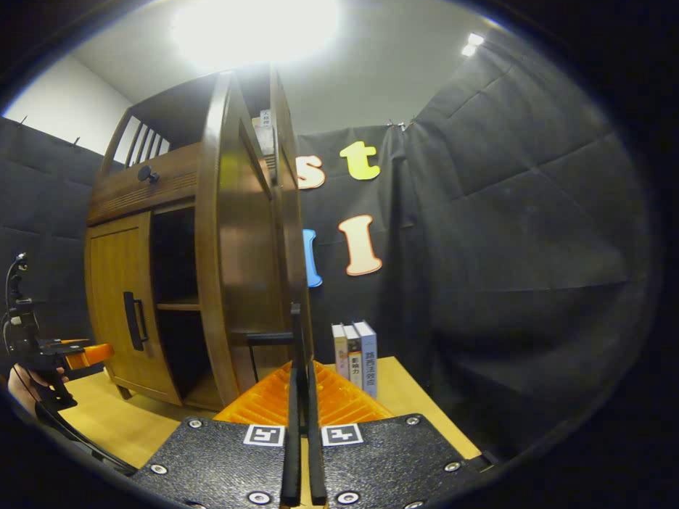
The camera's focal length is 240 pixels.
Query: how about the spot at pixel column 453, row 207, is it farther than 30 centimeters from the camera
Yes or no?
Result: yes
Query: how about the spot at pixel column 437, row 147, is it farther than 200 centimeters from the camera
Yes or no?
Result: no
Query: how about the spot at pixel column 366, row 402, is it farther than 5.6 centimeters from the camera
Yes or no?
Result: yes
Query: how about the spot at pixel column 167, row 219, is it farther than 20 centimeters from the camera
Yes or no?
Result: yes
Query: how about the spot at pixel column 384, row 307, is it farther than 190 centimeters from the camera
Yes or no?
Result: no
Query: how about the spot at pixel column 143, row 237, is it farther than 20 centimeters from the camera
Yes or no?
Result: yes
